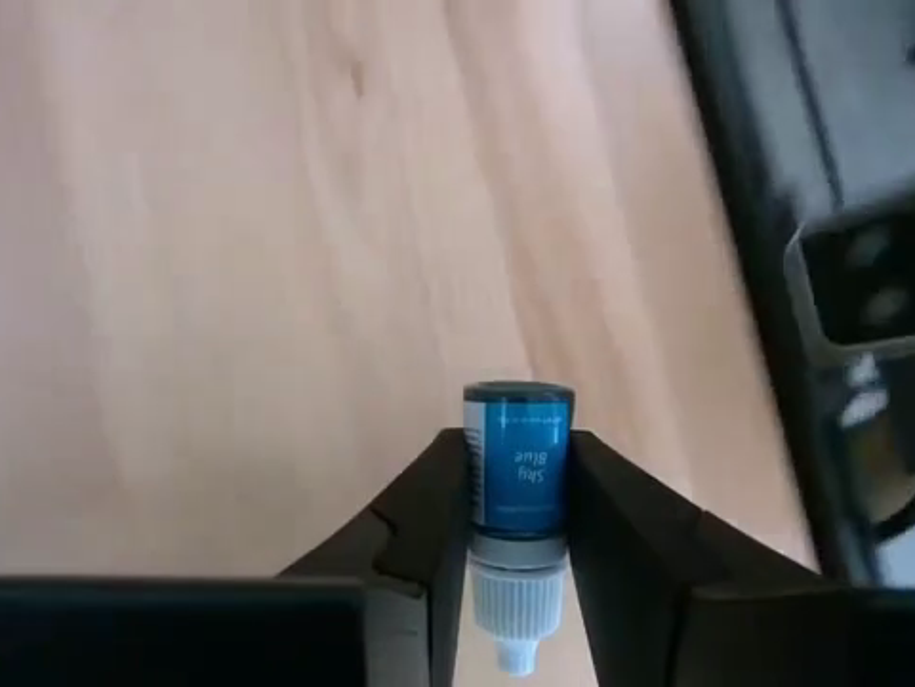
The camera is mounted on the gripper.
How far away from the viewer does the white cap at (517, 569) sit (cm)? Return JSON.
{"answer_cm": 8.9}
need width of the small blue tube at (517, 411)
Give it in cm. Return JSON.
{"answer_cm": 1.4}
How long does the small blue tube at (517, 411) measure from end to end (cm)? Return JSON.
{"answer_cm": 2.3}
